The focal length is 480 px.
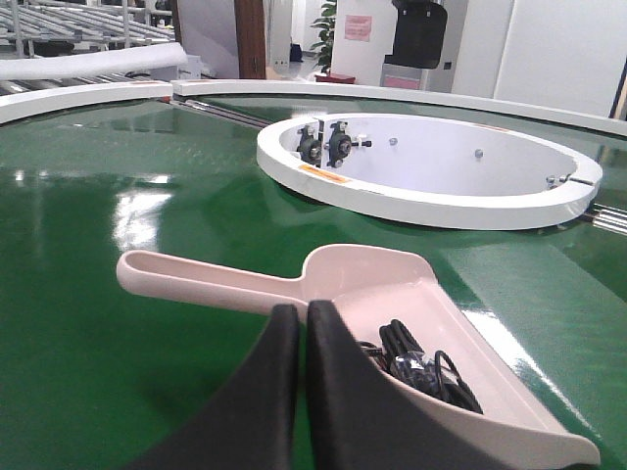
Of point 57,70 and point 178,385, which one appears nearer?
point 178,385

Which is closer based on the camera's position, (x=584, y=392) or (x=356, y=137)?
(x=584, y=392)

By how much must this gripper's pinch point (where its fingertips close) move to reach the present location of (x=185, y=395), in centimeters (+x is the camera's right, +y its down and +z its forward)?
(-7.5, 9.0, 20.4)

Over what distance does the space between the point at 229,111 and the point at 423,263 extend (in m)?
0.897

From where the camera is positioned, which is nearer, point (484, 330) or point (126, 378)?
point (126, 378)

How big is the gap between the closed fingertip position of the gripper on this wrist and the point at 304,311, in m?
0.200

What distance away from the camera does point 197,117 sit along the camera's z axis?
114.9 cm

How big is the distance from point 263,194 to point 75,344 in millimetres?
366

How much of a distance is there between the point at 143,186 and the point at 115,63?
1.154 m

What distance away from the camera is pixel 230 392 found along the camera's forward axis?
79 millimetres

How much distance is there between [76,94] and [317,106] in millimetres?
661

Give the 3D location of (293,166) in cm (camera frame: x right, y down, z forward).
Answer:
(-0.8, -6.7, 69.3)

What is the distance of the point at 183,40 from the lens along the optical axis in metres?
2.166

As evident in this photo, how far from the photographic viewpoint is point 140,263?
0.305m

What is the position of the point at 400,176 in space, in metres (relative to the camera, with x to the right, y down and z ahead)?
(0.244, -0.090, 1.171)

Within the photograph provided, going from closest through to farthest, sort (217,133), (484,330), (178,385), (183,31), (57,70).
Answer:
(178,385), (484,330), (217,133), (57,70), (183,31)

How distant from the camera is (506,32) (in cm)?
347.0

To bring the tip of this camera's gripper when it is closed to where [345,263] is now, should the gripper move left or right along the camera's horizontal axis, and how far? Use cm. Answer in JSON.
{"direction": "right", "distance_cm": 4.0}

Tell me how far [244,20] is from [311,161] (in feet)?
3.666

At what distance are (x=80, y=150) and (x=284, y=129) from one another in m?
0.354

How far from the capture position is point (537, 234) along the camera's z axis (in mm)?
630

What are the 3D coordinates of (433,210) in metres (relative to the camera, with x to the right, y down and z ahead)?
(0.169, -0.005, 0.610)

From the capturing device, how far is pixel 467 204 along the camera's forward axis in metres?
0.612

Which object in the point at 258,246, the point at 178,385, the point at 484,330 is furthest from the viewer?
the point at 258,246

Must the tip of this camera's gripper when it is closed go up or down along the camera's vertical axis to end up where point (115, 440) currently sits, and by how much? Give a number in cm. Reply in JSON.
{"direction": "down", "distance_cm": 10.3}

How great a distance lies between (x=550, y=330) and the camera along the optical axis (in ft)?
1.412

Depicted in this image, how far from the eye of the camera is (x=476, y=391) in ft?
1.133
